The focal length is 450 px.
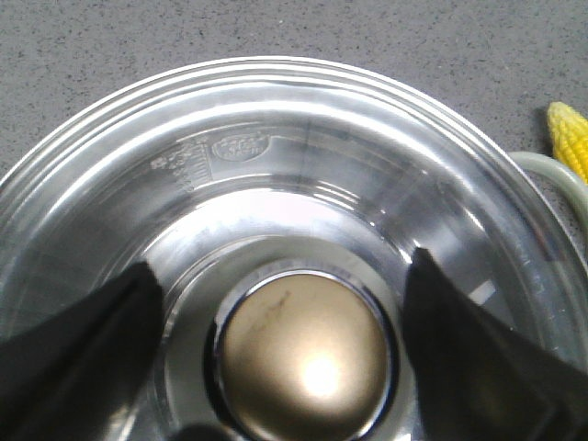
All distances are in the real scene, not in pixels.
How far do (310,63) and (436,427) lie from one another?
147mm

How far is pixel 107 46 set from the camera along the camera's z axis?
370 mm

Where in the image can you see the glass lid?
[275,183]

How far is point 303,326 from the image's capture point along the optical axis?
10.3 cm

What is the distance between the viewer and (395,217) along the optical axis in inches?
8.82

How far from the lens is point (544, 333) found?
18.0 cm

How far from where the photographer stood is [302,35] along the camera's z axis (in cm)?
38.7

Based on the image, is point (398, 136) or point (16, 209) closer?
point (16, 209)

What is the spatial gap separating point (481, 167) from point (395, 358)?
0.111 m

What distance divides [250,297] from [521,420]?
0.192ft

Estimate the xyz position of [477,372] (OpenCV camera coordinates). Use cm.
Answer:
(3.3, 3.1, 8.3)

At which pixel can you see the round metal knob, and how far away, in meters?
(303,353), 0.101 meters

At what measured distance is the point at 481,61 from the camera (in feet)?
1.276

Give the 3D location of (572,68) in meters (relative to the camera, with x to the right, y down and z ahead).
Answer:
(0.240, -0.114, 0.392)

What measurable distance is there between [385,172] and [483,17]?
0.906ft

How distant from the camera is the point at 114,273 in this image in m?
0.206

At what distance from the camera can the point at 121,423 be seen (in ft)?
0.345

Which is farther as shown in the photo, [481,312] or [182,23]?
[182,23]

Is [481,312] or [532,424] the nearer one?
[532,424]
